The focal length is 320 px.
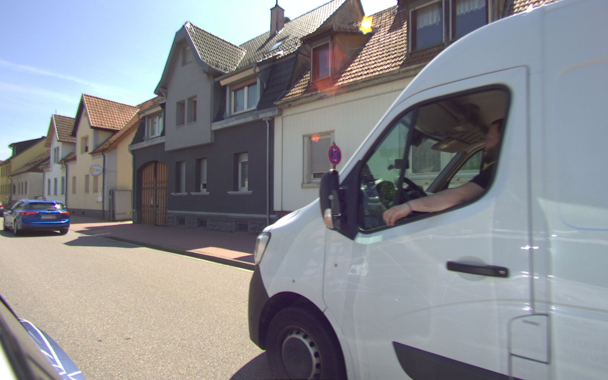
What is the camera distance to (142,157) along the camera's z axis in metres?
18.0

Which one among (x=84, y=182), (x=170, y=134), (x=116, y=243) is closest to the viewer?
(x=116, y=243)

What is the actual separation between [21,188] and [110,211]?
3013cm

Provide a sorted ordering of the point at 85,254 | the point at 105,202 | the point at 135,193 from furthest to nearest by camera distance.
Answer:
1. the point at 105,202
2. the point at 135,193
3. the point at 85,254

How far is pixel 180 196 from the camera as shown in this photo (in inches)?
601

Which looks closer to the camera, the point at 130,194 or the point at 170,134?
the point at 170,134

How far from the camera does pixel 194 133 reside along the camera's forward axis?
46.8 feet

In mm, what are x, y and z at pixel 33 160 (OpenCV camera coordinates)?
(-39452, -4074, 46799)

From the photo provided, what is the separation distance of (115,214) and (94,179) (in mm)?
3915

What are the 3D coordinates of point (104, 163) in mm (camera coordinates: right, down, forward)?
(-13427, -1715, 21713)

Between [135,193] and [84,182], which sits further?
[84,182]

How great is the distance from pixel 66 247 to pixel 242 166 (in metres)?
6.51

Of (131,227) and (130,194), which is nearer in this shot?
(131,227)

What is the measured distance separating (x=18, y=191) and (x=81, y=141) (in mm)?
26496

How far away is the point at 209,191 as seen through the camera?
45.3ft

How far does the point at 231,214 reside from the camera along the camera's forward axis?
12.7 metres

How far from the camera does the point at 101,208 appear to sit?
859 inches

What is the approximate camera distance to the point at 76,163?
84.0 ft

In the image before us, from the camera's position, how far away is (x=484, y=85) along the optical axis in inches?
62.8

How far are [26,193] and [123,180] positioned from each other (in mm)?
25967

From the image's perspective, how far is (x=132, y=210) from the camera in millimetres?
18556

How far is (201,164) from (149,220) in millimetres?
5809

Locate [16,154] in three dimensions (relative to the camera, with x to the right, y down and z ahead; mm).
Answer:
(-41236, -4842, 46071)
